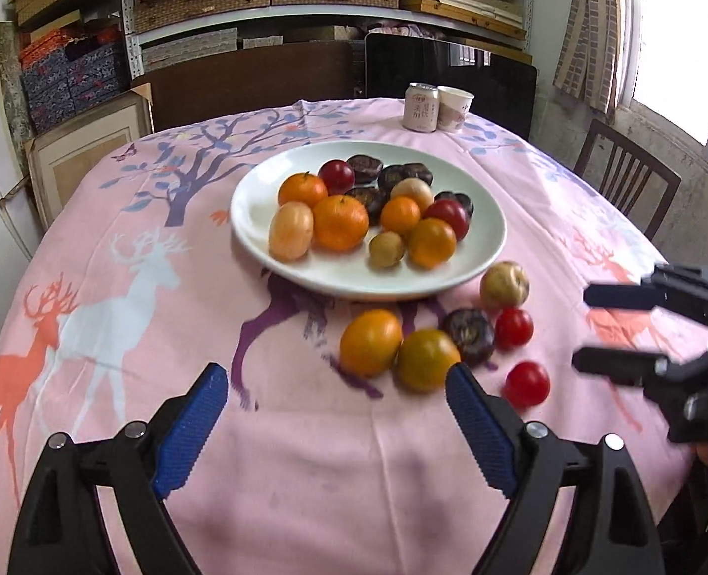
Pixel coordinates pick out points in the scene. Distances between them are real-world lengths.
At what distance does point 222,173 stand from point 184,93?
2.983 ft

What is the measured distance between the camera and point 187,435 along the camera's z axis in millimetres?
75

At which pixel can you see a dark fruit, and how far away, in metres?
(468, 334), 0.187 metres

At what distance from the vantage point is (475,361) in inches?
7.21

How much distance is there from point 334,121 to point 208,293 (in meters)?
0.441

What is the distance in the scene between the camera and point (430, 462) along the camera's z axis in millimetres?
146

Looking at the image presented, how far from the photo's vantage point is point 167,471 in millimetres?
58

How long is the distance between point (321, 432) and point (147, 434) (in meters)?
0.110

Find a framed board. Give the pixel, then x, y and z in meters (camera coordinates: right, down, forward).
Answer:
[86,158], at (-1.046, -0.516, 0.777)

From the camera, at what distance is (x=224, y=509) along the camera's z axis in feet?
0.389

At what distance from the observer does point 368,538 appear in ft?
0.379

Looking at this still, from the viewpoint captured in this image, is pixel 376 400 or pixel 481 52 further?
pixel 481 52

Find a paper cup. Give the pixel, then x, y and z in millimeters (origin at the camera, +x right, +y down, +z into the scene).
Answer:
(454, 108), at (191, -331, 479)

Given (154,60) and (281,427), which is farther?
(154,60)

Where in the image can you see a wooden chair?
(623, 177)

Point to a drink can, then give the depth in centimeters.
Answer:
(420, 108), 47.4 centimeters

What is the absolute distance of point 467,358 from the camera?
182 mm

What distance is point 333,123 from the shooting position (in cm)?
50.8

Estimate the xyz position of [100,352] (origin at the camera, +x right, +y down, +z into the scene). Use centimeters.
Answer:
(-19.0, 5.0, 16.9)

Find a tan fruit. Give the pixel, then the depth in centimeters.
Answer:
[504, 285], 20.1 centimeters

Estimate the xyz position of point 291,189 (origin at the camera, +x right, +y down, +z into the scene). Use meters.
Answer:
(-0.054, -0.087, 0.257)

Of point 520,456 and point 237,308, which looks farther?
point 237,308

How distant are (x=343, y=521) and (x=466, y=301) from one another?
17.6 centimetres
